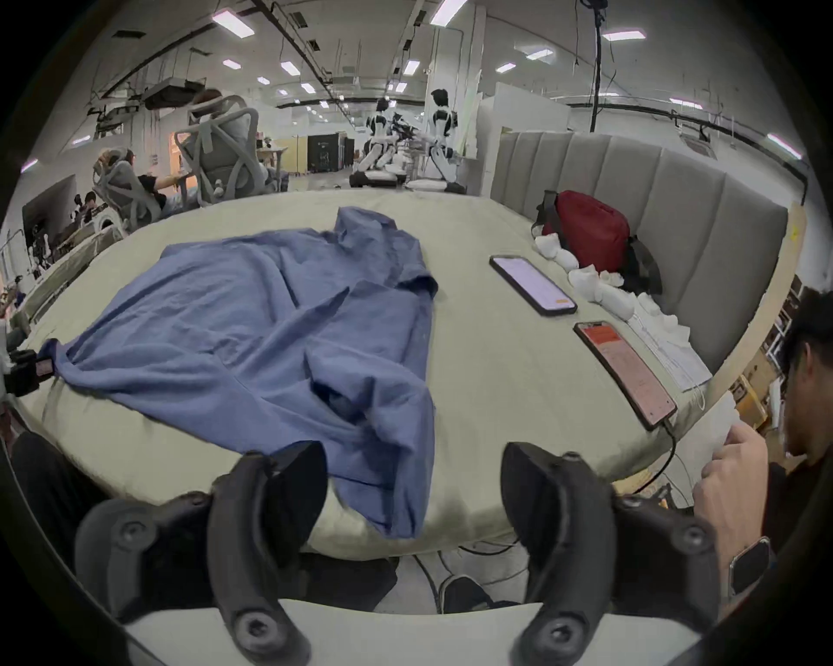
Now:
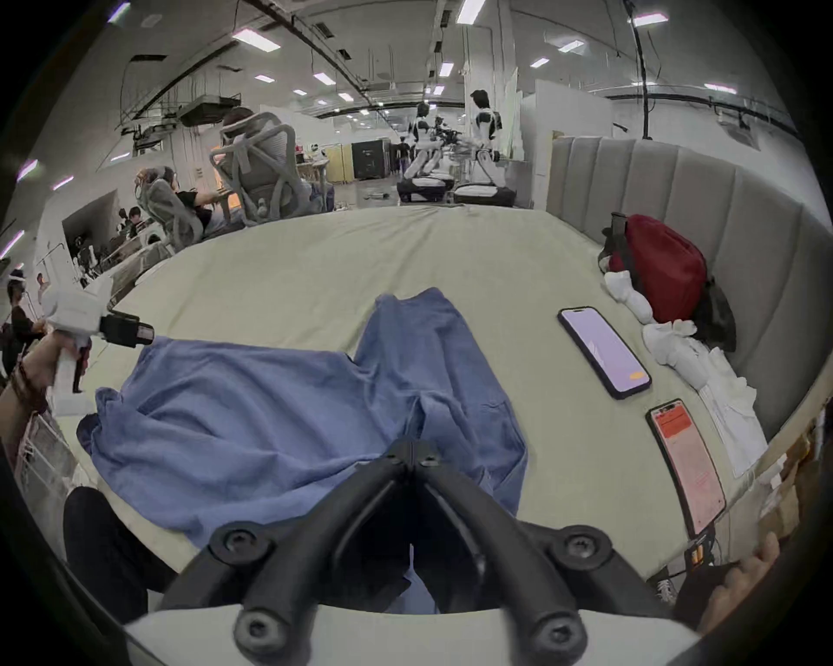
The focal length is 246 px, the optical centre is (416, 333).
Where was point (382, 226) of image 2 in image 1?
[335, 202]
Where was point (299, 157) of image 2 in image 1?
[258, 142]
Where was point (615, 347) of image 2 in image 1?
[541, 282]
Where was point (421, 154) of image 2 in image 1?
[376, 147]
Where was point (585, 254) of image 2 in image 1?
[520, 227]
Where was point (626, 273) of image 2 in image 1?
[555, 235]
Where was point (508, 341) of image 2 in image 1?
[444, 273]
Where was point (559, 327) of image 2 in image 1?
[490, 268]
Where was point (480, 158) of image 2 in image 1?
[433, 154]
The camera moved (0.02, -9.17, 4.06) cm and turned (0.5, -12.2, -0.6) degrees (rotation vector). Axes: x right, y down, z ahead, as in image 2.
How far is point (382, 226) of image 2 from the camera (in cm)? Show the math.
Same point in image 1: (335, 202)
Lens distortion: too large to triangulate
Depth by eye ≈ 69.8 cm
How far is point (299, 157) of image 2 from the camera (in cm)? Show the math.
Same point in image 1: (258, 142)
Lens distortion: too large to triangulate
Depth by eye ≈ 146.1 cm
